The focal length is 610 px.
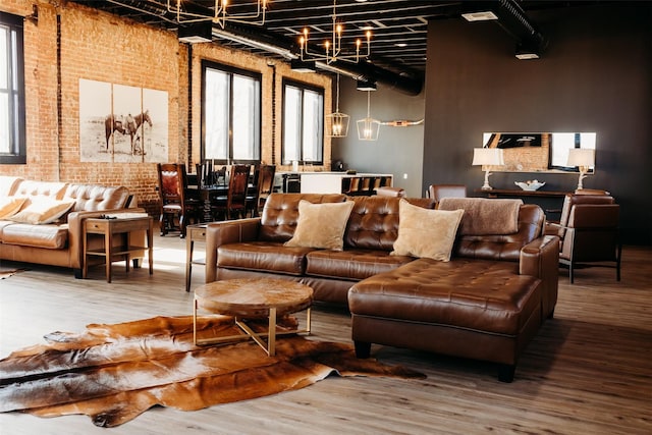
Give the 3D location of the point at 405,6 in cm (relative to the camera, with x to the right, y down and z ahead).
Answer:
(123, -324, 934)

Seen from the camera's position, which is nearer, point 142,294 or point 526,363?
point 526,363

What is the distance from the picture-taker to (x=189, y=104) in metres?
11.8

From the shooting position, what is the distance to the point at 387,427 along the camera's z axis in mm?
2758

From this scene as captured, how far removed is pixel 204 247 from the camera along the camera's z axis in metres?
8.36

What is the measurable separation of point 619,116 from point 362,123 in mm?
7955

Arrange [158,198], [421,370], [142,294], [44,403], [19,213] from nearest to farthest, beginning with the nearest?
[44,403] < [421,370] < [142,294] < [19,213] < [158,198]

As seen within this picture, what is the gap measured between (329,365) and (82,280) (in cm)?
340

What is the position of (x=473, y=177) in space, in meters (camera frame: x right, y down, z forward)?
(2.47, -0.67, 10.23)

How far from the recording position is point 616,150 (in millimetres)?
9336

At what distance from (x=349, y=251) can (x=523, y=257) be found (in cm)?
155

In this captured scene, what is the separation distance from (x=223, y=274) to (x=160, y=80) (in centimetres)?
692

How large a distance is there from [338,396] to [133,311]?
228 centimetres

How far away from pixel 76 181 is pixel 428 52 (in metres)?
6.12

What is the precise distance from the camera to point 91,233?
6172mm

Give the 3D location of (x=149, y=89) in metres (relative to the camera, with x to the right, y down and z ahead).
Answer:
(-3.13, -2.28, 10.80)

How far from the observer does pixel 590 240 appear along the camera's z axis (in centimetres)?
651

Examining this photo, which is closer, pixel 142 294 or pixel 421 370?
pixel 421 370

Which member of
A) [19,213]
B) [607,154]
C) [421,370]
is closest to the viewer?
[421,370]

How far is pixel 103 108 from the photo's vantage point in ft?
32.7

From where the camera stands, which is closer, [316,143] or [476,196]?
[476,196]

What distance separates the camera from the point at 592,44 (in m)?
9.38

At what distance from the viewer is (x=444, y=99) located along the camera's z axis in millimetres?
10336
